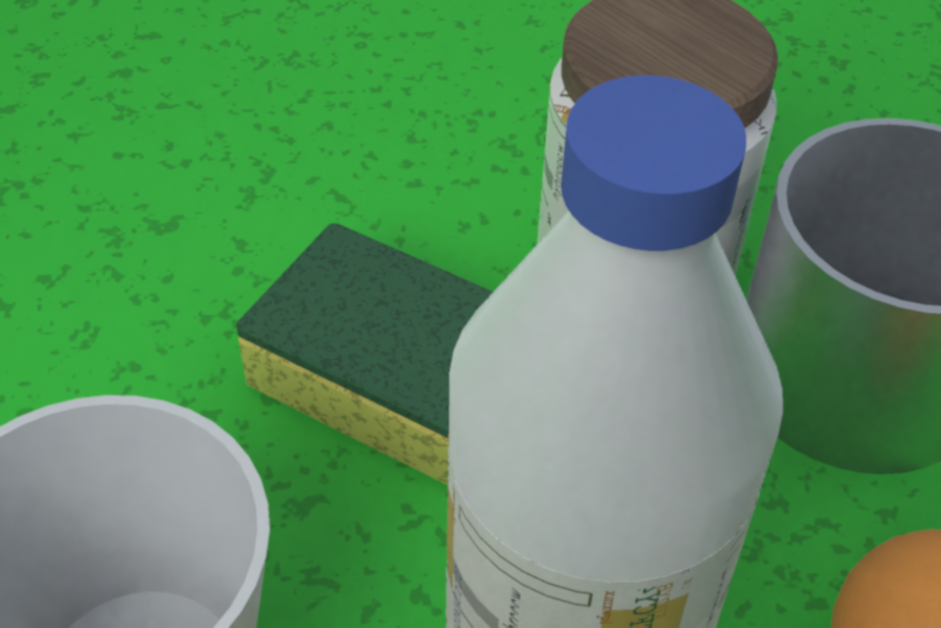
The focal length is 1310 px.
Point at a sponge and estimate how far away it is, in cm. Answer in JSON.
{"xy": [363, 343], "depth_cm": 42.9}
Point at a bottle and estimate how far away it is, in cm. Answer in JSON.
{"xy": [615, 386], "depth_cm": 23.5}
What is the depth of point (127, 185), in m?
0.52
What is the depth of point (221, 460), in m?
0.35
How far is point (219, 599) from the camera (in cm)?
38.7
